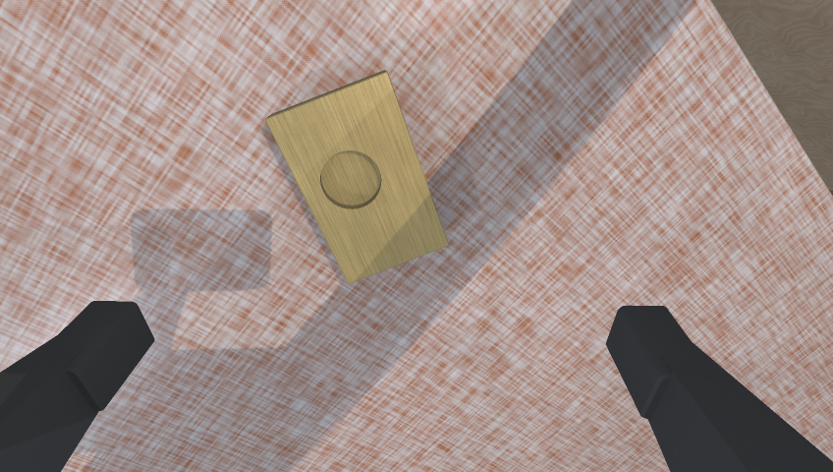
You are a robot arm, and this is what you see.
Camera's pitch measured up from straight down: 25 degrees
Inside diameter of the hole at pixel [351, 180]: 0.03 meters
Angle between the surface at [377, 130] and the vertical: 90 degrees
